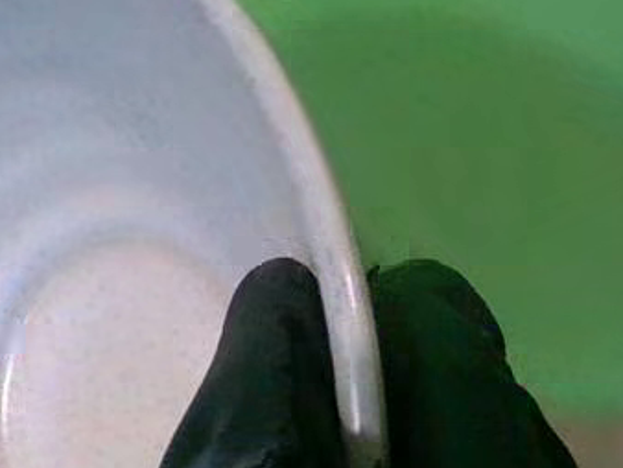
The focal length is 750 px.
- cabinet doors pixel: no cabinet doors visible
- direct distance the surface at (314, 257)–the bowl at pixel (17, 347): 102 mm
